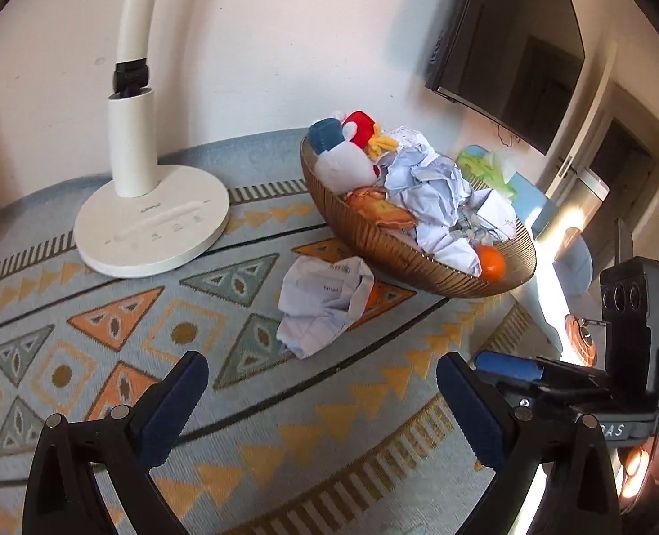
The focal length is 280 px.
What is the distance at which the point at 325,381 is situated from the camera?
167 millimetres

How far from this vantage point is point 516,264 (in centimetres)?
24.3

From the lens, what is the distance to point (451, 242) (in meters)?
0.194

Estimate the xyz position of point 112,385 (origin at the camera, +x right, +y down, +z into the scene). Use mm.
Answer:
(-133, 72, 119)

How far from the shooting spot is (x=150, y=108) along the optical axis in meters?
0.172

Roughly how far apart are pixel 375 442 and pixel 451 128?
667mm

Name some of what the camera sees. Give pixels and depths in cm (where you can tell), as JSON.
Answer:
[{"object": "plush toy", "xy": [346, 154], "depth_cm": 23.9}, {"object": "crumpled paper", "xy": [323, 298], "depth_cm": 17.7}, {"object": "wall screen", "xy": [512, 60]}, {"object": "orange", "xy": [490, 262], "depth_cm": 22.2}, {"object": "brown ribbed bowl", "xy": [413, 262], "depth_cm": 17.1}]

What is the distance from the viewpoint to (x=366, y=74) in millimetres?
350

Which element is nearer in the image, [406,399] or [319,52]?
[406,399]

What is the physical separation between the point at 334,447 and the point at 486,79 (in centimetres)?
54.0

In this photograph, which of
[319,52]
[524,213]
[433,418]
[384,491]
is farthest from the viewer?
[524,213]

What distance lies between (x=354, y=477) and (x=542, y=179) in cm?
216.8

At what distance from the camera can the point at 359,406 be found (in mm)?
161

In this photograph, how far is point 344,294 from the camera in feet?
0.549

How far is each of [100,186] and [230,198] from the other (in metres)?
0.169

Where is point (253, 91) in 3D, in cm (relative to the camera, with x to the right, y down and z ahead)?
(-9.3, -22.2, 28.6)

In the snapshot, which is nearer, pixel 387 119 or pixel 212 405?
pixel 212 405

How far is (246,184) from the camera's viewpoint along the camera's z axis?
29.9 centimetres
